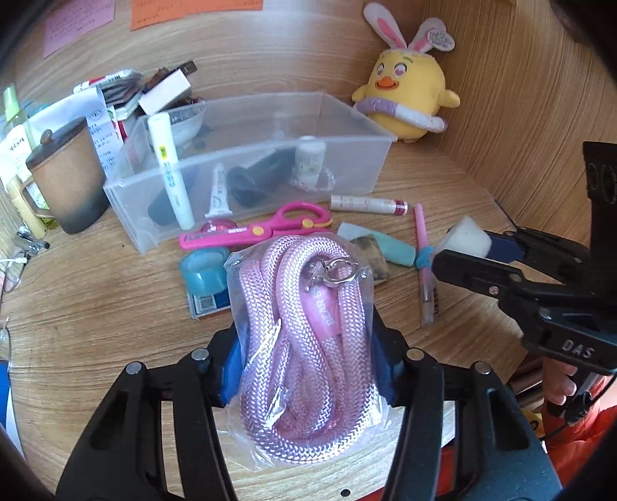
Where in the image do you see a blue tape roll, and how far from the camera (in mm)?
(204, 270), 148 mm

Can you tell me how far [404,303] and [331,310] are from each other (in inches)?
3.76

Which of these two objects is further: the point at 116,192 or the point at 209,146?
the point at 209,146

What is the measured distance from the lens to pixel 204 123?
0.842 ft

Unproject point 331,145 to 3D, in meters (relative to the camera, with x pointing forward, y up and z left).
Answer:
(0.185, 0.088, -0.019)

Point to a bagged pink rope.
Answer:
(309, 339)

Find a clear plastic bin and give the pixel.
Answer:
(347,116)

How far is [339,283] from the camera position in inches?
4.58

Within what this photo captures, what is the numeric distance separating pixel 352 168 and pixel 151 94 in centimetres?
28.1

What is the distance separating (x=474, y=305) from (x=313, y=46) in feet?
1.472

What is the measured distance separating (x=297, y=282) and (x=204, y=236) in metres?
0.096

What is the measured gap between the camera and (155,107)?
22.6 cm

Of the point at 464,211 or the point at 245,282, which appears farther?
the point at 464,211

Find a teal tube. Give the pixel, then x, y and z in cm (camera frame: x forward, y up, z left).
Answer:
(397,251), at (19.3, -0.1, -7.6)

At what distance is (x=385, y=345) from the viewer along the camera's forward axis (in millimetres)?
84

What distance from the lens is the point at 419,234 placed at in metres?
0.218

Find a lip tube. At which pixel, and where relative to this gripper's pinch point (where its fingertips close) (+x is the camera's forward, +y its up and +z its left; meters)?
(366, 204), offset (0.098, 0.079, -0.058)

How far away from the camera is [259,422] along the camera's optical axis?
7.3 centimetres

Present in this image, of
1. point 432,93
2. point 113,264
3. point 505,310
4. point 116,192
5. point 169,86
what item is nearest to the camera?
point 505,310

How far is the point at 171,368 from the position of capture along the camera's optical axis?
72 millimetres

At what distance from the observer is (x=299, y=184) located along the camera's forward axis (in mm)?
209

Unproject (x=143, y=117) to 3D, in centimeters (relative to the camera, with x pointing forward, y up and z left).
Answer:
(20.5, 16.2, 20.3)

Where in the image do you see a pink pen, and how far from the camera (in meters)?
(422, 239), 0.211 meters
